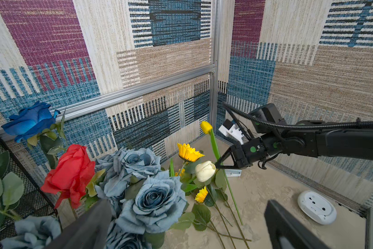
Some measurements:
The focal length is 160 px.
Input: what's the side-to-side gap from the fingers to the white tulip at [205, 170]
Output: right 2.6 centimetres
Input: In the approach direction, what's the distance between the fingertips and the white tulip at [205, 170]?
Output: 18.0 centimetres
